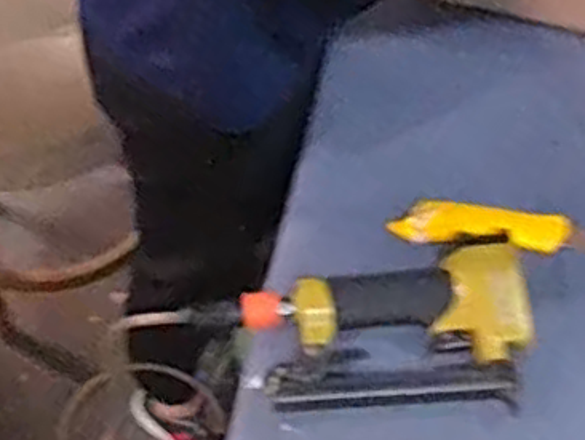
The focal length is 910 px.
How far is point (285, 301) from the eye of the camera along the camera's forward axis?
2.342ft

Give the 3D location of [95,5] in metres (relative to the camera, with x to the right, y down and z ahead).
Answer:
(-0.163, -0.176, 0.753)

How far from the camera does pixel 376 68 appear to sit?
0.852 meters

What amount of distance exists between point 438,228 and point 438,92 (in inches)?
6.39

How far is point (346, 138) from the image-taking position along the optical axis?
0.830 meters

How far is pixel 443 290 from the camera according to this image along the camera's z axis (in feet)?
2.394

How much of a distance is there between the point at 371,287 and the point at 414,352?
0.062 meters

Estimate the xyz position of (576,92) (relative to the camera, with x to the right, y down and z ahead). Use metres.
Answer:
(0.254, -0.113, 0.884)

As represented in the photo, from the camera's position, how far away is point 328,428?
0.687 m

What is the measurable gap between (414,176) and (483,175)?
0.198 ft

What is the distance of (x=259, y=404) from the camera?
26.74 inches

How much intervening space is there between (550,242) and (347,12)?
266 mm

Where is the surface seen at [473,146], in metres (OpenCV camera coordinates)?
(0.158, -0.063, 0.848)

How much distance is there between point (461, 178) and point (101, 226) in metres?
1.070

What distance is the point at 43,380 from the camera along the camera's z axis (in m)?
1.536

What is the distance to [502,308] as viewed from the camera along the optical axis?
70.5 cm

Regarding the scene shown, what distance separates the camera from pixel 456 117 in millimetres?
857

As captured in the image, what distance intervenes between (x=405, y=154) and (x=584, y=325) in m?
0.214
